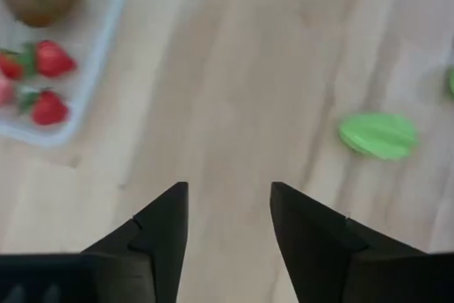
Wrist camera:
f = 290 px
**If the brown oval toy fruit seen at <39, 4> were reflected across the gripper in the camera view, which side of the gripper would it end up on, left or right?**
right

**Does a band rising from the image's bottom edge touch the red strawberry seen at <56, 64> before it touches the brown oval toy fruit seen at <39, 4>?**
yes

**Tapping the red strawberry seen at <56, 64> on its right edge sends it which way, toward the centre or away from the centre of the image?**
away from the centre

